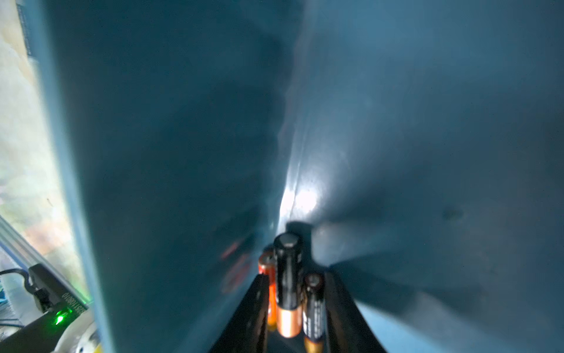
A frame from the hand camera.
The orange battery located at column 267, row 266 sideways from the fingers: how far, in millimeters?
left by 15 millimeters
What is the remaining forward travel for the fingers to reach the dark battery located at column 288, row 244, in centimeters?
about 0.6 centimeters
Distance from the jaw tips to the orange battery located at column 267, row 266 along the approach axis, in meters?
about 0.007 meters
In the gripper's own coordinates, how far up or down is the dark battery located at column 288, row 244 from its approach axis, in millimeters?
up by 20 millimeters
